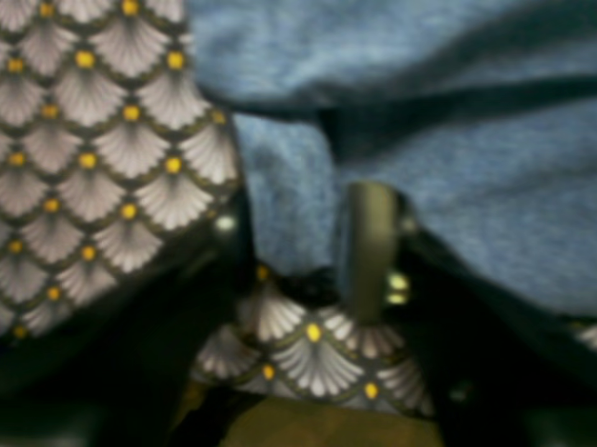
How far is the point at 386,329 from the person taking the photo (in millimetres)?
117

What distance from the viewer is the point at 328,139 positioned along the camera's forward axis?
4.28 inches

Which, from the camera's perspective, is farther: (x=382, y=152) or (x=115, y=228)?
(x=115, y=228)

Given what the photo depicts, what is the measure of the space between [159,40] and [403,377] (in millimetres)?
154

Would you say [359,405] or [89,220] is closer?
[359,405]

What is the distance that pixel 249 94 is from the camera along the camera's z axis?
10.4 centimetres

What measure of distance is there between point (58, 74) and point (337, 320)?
150 mm

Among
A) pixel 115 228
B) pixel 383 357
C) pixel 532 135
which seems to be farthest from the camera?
pixel 115 228

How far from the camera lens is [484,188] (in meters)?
0.099

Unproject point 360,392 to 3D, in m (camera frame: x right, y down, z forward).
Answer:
(0.023, 0.062, 0.122)

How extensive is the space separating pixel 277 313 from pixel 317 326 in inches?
0.62

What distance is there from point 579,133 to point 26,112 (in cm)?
20.3

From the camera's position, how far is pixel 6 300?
0.523 feet

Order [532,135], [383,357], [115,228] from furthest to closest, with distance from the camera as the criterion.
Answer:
1. [115,228]
2. [383,357]
3. [532,135]

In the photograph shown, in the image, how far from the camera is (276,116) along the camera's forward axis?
0.106 metres

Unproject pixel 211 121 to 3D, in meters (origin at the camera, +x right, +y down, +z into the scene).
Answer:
(-0.032, -0.038, 0.128)

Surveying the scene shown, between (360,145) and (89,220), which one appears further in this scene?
(89,220)

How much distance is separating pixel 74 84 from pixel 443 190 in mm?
148

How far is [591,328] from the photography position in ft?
0.314

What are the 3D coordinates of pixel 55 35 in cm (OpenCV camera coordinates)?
(-9.8, -7.7, 13.9)

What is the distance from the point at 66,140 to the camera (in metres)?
0.143

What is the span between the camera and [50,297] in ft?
0.503

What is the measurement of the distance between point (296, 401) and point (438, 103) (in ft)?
0.387
